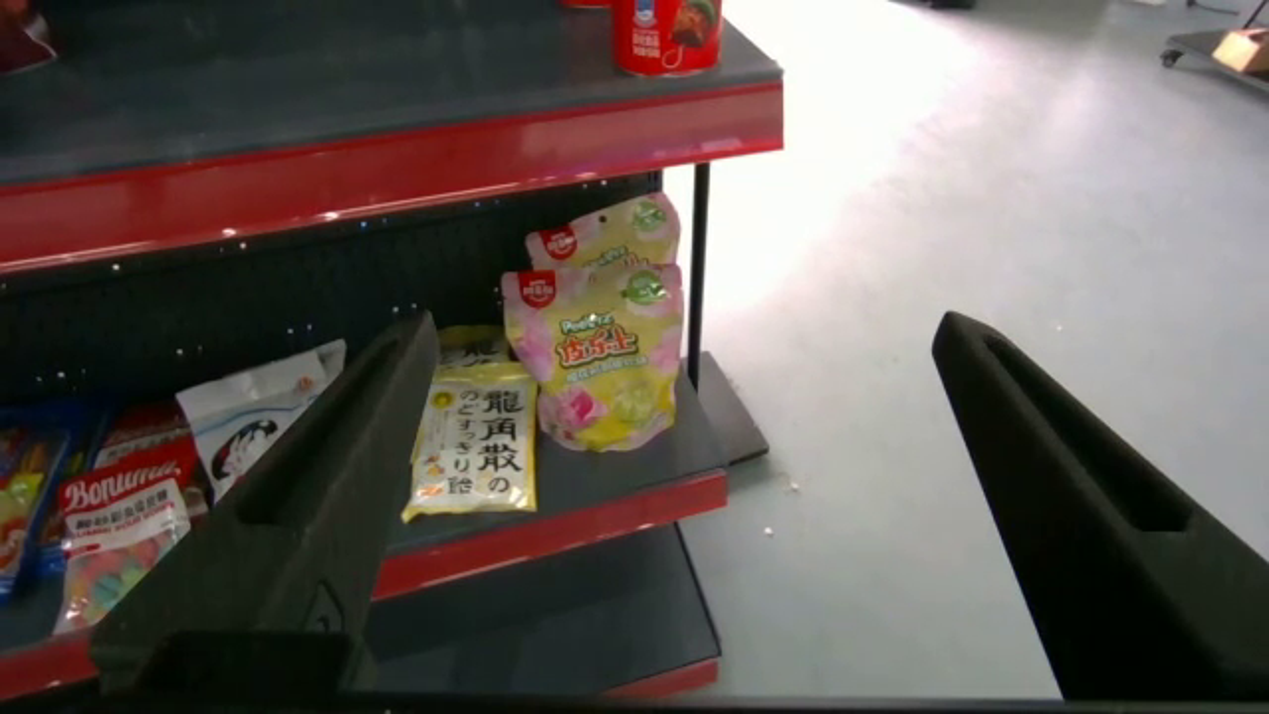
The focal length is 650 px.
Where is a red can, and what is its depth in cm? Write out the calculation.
Pixel: (667, 30)
Endpoints: (615, 37), (720, 37)
Size in the image = 720 - 615 = 105 px
Real size ≈ 6.1 cm
Depth = focal length * real size / size in the image = 650 * 6.1 / 105 = 37.8 cm
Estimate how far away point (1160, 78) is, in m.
2.69
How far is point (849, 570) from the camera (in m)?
1.29
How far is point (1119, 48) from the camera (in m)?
2.83
